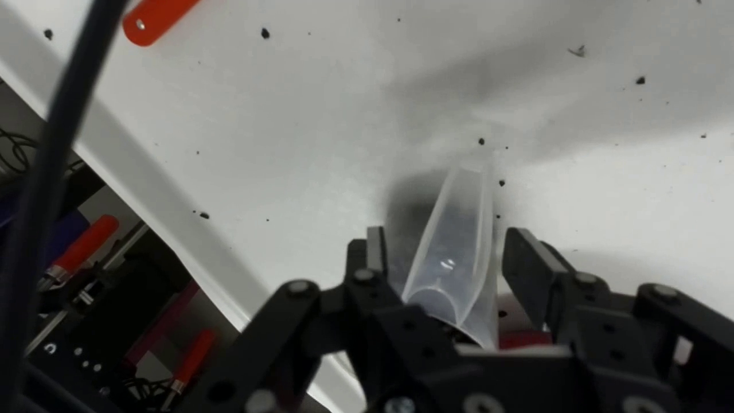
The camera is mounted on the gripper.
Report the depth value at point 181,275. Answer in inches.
22.8 inches from the camera.

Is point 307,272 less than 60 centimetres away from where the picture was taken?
yep

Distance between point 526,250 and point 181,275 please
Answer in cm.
About 53.6 centimetres apart.

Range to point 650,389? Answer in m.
Somewhere near 0.077 metres.

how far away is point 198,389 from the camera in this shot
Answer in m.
It's roughly 0.085 metres from the lens.

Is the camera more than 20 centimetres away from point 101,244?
yep

